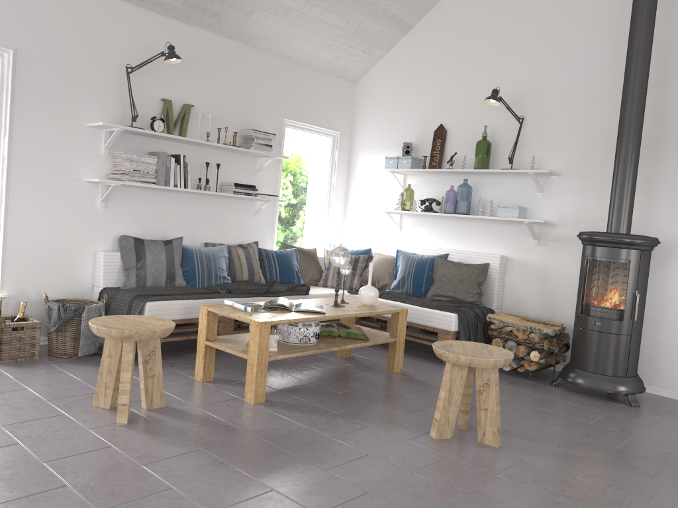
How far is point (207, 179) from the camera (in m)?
5.10
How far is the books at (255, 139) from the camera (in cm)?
545.5
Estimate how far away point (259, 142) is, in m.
5.47
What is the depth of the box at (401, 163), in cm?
596.6
